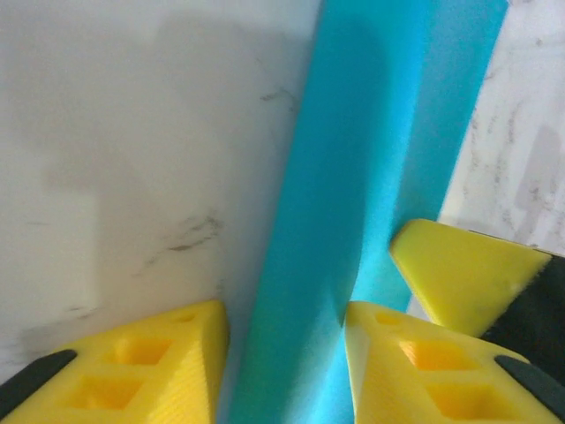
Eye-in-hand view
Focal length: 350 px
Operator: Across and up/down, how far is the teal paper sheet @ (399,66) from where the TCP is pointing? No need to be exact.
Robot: 30 millimetres to the right / 61 millimetres up.
